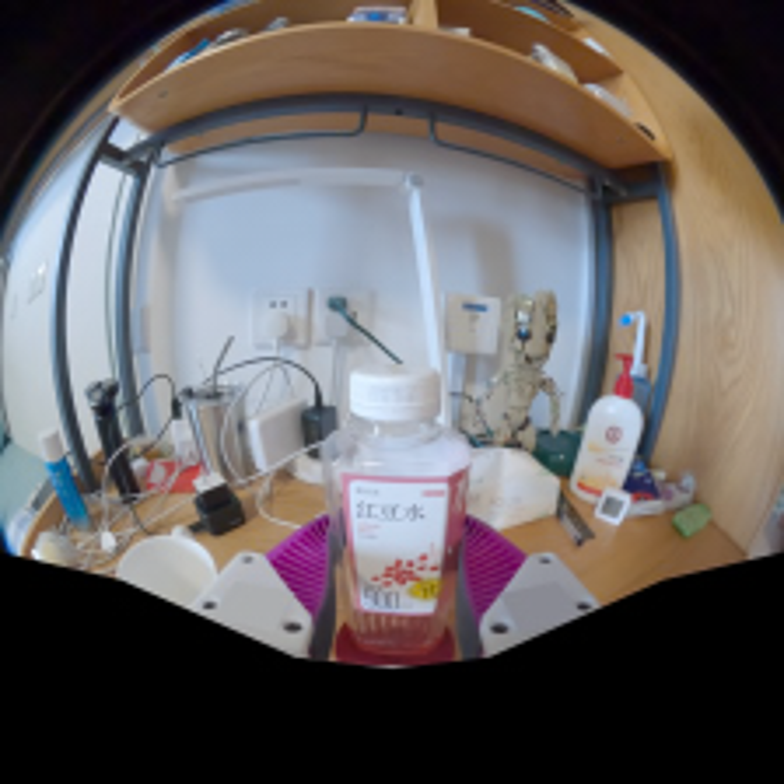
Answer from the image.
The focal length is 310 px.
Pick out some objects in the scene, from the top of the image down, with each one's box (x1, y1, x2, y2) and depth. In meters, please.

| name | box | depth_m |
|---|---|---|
| robot figurine | [476, 290, 560, 452] | 0.316 |
| white pump bottle | [570, 354, 644, 504] | 0.287 |
| stainless steel tumbler | [182, 385, 256, 483] | 0.290 |
| black power adapter | [301, 399, 336, 458] | 0.351 |
| white tissue pack | [469, 448, 560, 528] | 0.291 |
| black power adapter | [192, 472, 245, 536] | 0.256 |
| small white digital thermometer | [595, 490, 634, 525] | 0.275 |

